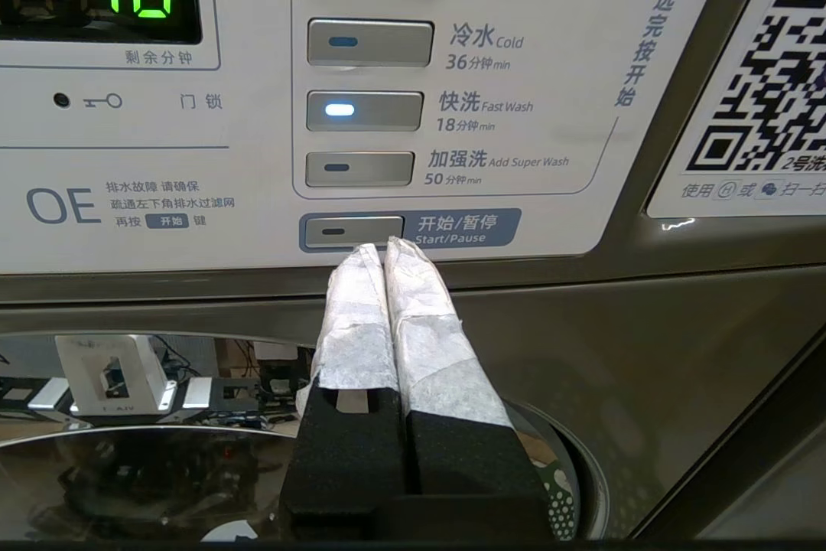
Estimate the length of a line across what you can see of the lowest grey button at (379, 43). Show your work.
Real size ≈ 2.9 cm
Opposite edges: (308, 41), (431, 45)
Size in the image = √((431 - 308)² + (45 - 41)²) = 123 px
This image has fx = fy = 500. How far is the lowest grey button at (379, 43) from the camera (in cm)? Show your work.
Depth = focal length · real size / size in the image = 500 · 2.9 / 123 = 11.8 cm
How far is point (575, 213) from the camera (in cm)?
16.1
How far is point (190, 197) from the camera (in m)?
0.137
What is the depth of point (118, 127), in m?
0.123
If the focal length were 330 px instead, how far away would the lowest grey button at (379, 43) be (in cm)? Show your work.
Depth = focal length · real size / size in the image = 330 · 2.9 / 123 = 7.8 cm
